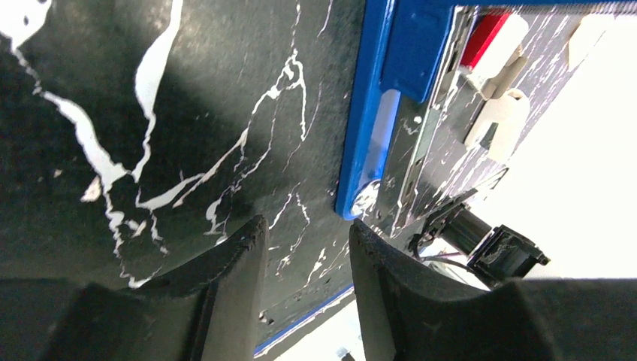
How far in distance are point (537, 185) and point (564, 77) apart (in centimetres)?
23.7

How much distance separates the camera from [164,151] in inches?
3.77

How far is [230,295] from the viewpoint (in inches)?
3.19

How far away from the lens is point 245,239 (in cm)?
10.9

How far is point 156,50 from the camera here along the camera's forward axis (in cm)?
7.7

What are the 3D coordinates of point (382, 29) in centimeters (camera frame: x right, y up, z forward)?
(2.5, 5.5, 11.5)

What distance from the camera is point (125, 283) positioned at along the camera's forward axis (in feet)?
0.385

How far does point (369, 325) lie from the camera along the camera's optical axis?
95 millimetres

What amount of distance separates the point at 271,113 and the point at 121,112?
5.0cm

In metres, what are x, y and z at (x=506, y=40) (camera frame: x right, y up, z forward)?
(0.113, 0.083, 0.187)

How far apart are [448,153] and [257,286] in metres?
0.257

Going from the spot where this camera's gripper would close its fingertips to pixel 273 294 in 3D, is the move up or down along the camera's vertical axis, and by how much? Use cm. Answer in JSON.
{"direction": "down", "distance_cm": 5.8}

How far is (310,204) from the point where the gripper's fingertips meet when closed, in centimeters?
3.3

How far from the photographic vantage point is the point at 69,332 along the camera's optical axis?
0.032m

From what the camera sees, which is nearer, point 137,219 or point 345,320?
point 137,219

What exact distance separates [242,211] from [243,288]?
0.168 feet

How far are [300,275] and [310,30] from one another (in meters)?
0.176

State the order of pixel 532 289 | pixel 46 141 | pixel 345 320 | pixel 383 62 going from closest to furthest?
pixel 532 289
pixel 46 141
pixel 383 62
pixel 345 320

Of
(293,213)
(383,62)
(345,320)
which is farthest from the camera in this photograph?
(345,320)

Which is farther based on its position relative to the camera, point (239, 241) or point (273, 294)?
point (273, 294)

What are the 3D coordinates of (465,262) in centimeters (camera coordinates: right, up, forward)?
(24.8, -12.7, 52.5)

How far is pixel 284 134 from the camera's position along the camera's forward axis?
0.422ft

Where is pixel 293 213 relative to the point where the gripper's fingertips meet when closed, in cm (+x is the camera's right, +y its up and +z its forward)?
(-0.8, 0.2, 2.4)

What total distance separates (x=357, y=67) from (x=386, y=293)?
3.68 inches

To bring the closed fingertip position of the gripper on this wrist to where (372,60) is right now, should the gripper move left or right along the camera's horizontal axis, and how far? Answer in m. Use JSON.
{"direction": "right", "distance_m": 0.025}

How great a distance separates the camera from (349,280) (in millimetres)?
354

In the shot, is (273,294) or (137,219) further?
(273,294)
